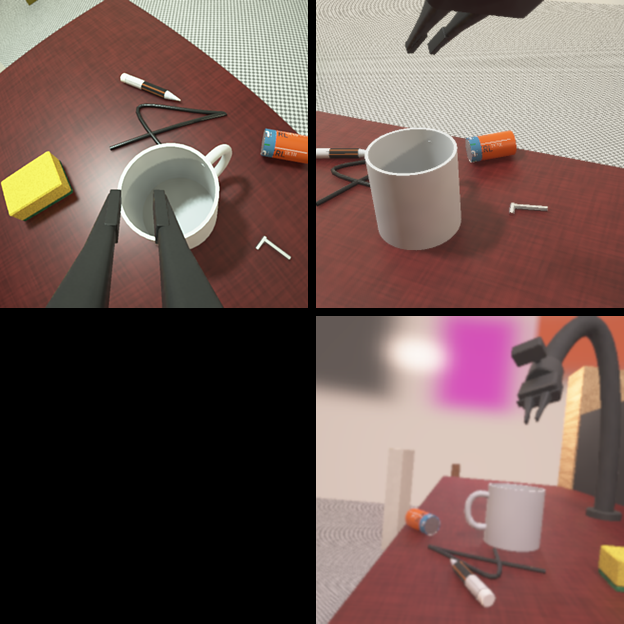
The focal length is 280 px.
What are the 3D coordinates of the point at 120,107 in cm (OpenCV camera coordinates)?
(-4.9, -6.9, 41.0)

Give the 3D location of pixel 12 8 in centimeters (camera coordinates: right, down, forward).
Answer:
(-133.1, -140.3, 221.3)

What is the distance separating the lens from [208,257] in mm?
301

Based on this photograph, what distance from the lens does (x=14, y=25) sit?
2.052 m

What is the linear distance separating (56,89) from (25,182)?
0.185m

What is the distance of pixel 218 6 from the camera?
1.619 meters

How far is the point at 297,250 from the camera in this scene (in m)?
0.282

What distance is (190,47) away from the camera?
43.4 cm

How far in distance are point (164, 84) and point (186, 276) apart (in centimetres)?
36.3

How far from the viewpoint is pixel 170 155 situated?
0.282 meters

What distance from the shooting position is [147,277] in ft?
0.996

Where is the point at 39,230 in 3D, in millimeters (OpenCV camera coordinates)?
(-155, 105, 353)

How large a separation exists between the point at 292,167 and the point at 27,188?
0.338 metres

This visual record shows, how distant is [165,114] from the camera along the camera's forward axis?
15.36 inches

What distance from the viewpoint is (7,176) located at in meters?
0.401
